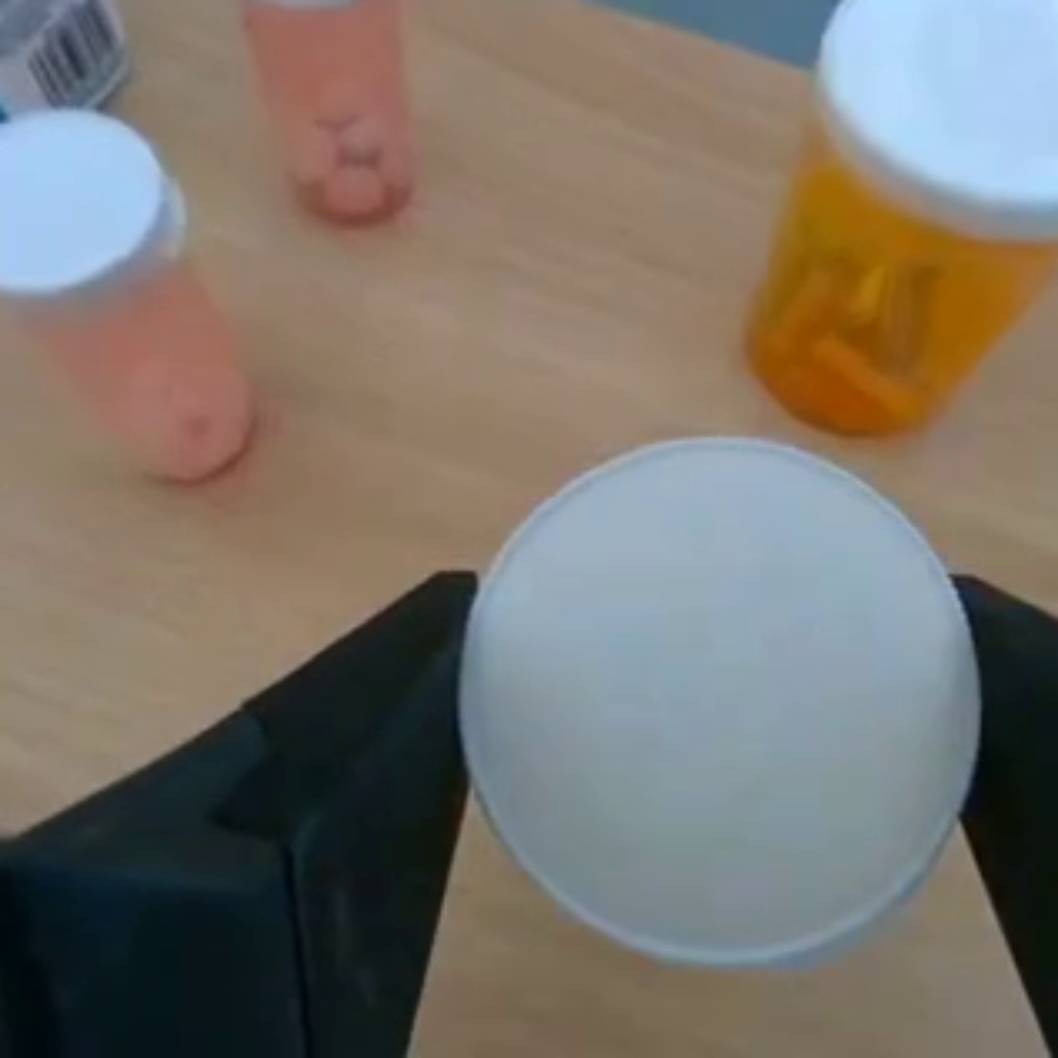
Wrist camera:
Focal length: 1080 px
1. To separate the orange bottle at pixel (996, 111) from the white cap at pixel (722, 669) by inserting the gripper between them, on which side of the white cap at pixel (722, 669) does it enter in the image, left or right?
right
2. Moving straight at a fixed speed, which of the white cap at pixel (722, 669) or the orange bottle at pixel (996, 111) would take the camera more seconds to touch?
the orange bottle
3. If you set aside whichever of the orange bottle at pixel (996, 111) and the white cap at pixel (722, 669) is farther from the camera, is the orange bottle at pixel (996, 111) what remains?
no
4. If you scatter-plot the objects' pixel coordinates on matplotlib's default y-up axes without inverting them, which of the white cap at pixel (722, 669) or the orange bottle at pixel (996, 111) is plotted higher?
the white cap
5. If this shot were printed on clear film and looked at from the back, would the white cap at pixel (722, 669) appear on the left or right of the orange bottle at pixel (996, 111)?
right
